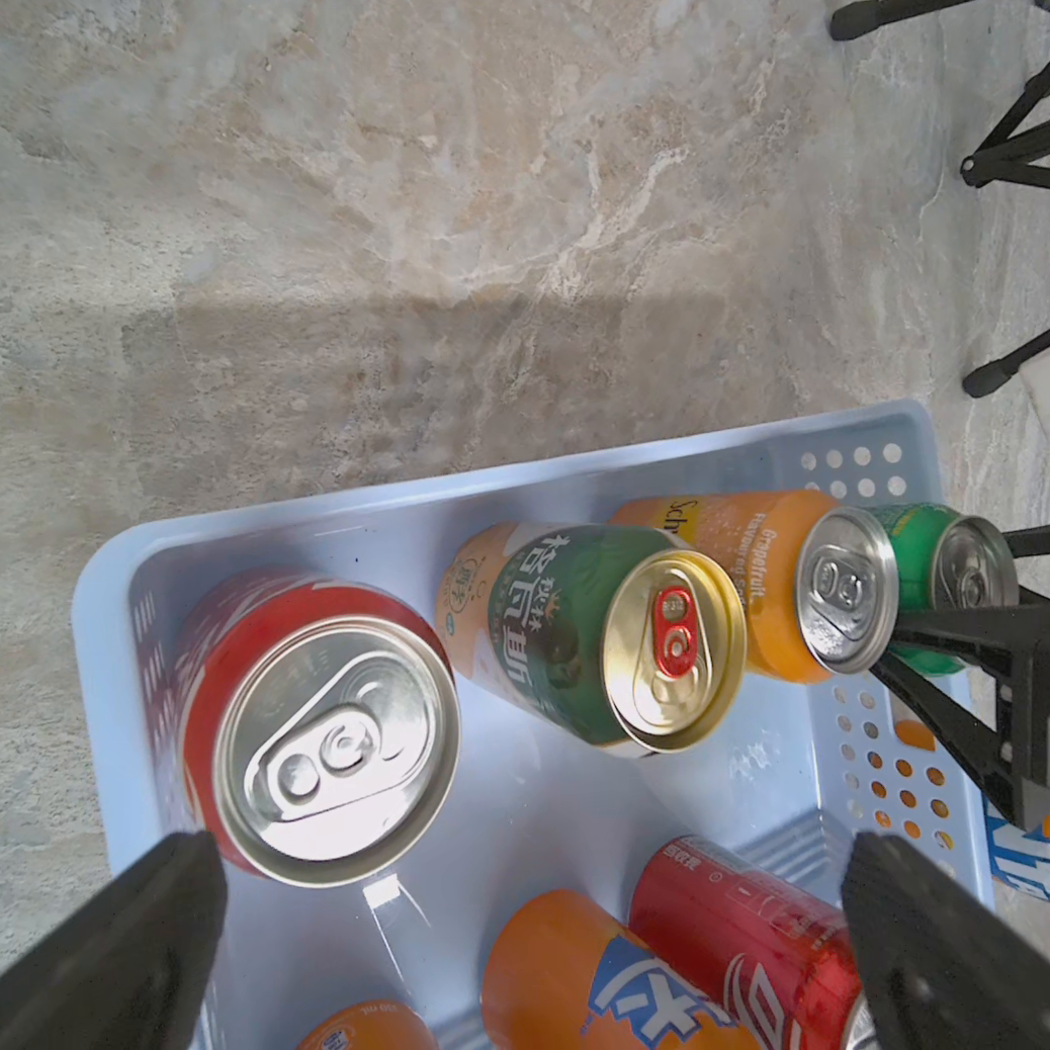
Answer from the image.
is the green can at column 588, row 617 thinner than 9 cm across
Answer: Yes
